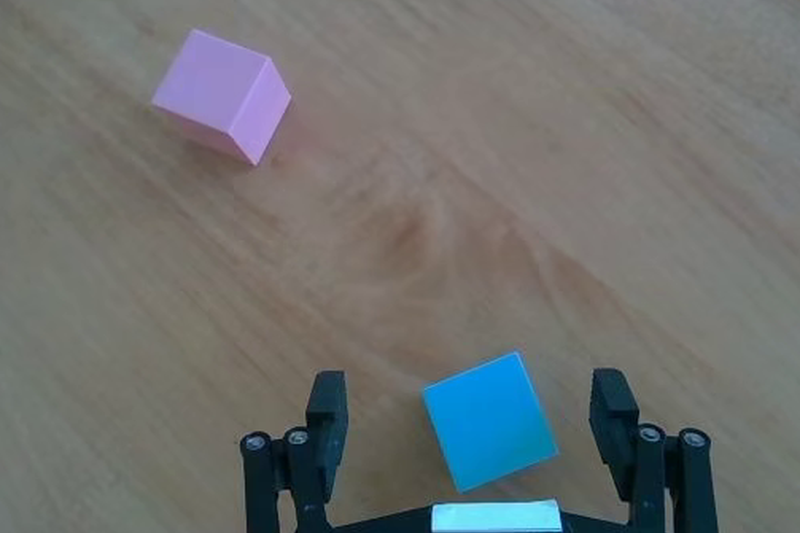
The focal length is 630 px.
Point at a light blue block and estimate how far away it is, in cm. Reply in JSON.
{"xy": [489, 420], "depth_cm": 17.5}
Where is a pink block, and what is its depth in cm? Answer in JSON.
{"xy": [223, 96], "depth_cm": 20.4}
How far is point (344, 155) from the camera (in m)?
0.23
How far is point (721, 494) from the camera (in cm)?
19.7
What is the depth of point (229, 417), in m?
0.21
